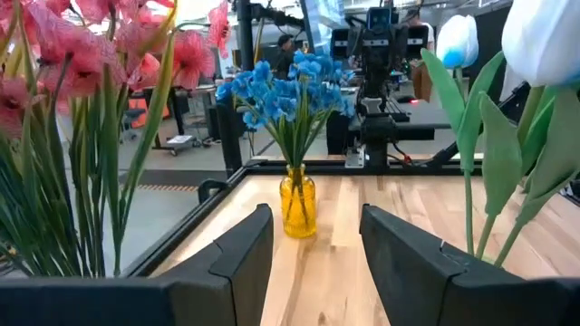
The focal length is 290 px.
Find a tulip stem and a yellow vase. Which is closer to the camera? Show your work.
Tulip stem: at (524, 129), depth ~ 15.0 cm
Yellow vase: at (296, 185), depth ~ 51.2 cm
Depths: 15.0 < 51.2
Closer: tulip stem
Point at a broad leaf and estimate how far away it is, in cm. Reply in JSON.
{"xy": [502, 158], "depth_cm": 14.6}
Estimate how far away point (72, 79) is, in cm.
15.7
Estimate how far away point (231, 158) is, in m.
2.340
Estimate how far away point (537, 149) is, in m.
0.152
